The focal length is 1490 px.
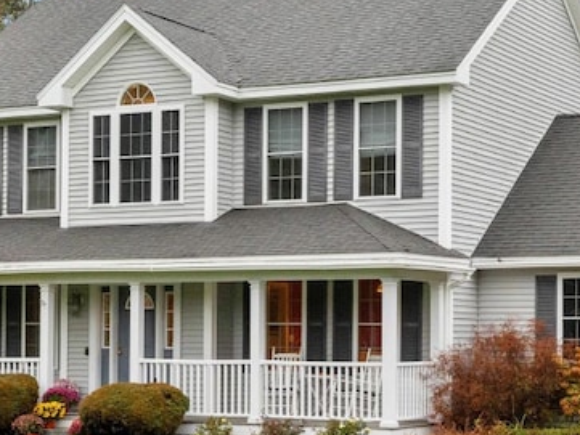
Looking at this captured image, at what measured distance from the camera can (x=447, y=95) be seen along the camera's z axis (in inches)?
892

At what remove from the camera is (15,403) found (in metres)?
23.7

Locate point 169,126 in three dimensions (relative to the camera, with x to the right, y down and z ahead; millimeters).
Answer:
(-1958, -1493, 24665)

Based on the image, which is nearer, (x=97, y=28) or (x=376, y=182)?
(x=376, y=182)

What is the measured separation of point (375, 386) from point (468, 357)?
1445 millimetres

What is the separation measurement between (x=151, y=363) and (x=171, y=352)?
181cm

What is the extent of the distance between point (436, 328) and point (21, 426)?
21.5ft

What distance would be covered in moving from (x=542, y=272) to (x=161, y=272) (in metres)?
5.81

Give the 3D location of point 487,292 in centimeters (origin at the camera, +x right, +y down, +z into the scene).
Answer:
(311, 119, 2335)

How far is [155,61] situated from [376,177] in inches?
166

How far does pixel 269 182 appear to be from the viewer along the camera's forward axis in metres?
24.4

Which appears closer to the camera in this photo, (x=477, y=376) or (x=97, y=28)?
(x=477, y=376)

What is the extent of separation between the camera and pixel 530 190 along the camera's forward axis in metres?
24.5

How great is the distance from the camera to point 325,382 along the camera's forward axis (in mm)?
21624

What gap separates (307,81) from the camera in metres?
23.6

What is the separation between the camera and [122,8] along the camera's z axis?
24.5m

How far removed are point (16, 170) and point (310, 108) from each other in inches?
246

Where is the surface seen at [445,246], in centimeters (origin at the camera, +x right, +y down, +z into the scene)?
(236, 44, 2246)

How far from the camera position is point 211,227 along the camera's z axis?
933 inches

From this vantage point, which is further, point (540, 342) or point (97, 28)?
point (97, 28)

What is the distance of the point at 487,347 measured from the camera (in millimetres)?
21388
